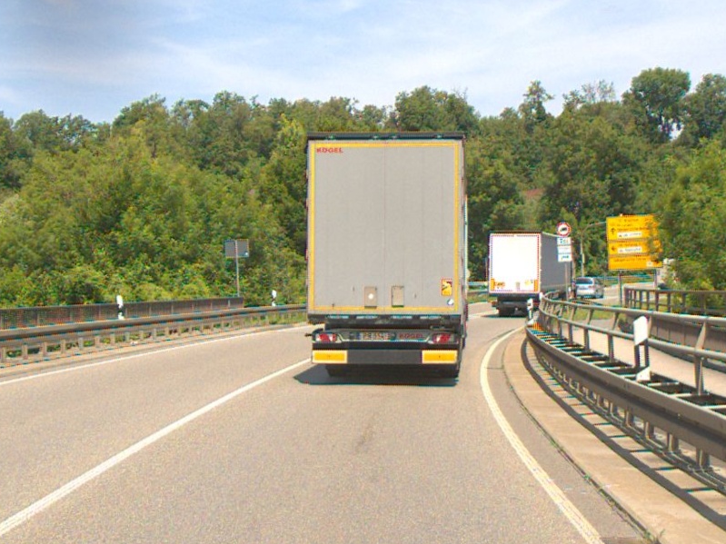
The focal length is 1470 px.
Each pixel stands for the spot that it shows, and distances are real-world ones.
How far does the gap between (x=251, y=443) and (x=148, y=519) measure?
4931mm

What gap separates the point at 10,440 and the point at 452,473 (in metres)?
4.90

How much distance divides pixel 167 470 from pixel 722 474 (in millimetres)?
4612

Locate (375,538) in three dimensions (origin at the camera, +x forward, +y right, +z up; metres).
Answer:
(9.27, 0.08, -1.60)

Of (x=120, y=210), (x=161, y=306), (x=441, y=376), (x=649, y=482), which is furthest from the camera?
(x=120, y=210)

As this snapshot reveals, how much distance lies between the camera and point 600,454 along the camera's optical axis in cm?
1341

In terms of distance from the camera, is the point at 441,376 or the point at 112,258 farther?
the point at 112,258

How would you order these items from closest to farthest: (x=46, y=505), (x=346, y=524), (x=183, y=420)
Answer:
1. (x=346, y=524)
2. (x=46, y=505)
3. (x=183, y=420)

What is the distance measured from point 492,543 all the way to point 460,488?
2.65 meters

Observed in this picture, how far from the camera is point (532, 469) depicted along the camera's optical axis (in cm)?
1285

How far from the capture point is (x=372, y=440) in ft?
49.3

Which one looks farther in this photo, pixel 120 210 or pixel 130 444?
pixel 120 210

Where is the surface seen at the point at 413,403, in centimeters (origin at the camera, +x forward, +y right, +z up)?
(1986, 69, -170)

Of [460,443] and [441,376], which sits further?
[441,376]

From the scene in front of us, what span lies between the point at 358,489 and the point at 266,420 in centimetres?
602

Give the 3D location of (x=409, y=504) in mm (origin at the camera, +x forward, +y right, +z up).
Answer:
(10626, 339, -1605)

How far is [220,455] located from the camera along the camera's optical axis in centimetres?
1386

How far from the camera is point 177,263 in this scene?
56313 mm

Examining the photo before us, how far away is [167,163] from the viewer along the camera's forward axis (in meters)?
62.8

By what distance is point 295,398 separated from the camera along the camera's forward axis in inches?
813

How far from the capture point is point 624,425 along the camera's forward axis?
51.2 feet

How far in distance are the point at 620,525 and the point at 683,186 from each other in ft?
157

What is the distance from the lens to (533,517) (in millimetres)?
10057
